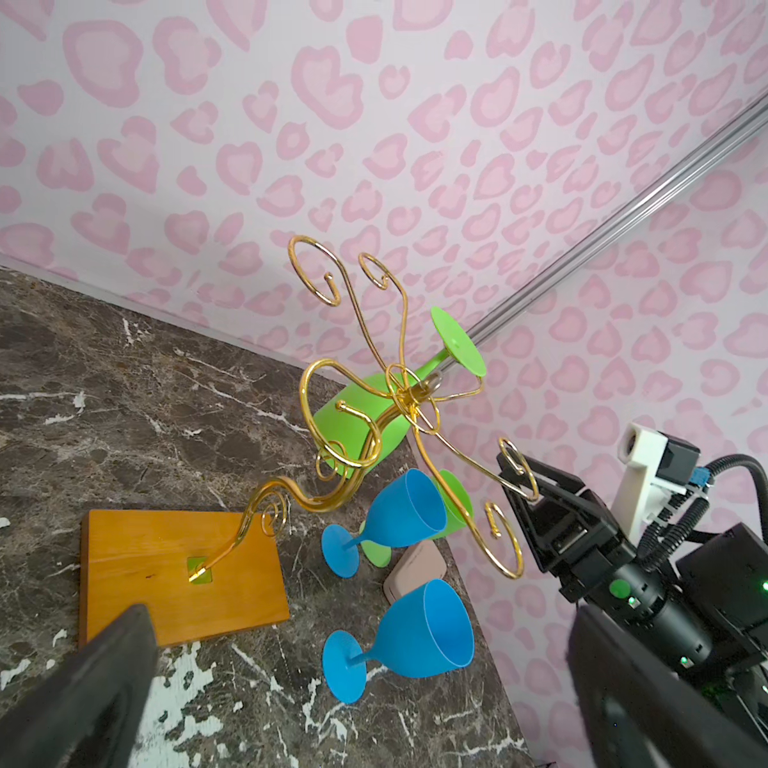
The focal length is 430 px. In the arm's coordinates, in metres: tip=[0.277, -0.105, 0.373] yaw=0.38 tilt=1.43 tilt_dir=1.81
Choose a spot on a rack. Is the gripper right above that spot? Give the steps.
Rack: at (398, 392)
Going straight down, the gripper lands: below the picture
Gap right in the picture ≈ 0.095 m
Gap up in the picture ≈ 0.199 m
Picture right, in the arm's axes = (cos(yaw), sin(yaw)) = (cos(0.38), sin(0.38)) = (0.929, 0.371)
Picture up, in the arm's axes = (-sin(yaw), cos(yaw)) = (-0.371, 0.929)
Move = gap right · picture right + gap up · picture up = 0.095 · (0.929, 0.371) + 0.199 · (-0.371, 0.929) = (0.014, 0.220) m
New position = tip + move = (0.277, -0.105) + (0.014, 0.220) = (0.291, 0.115) m
Distance to move = √(0.014² + 0.220²) = 0.220 m
Lined up (within 0.02 m)? 0.220 ≥ 0.02, so no
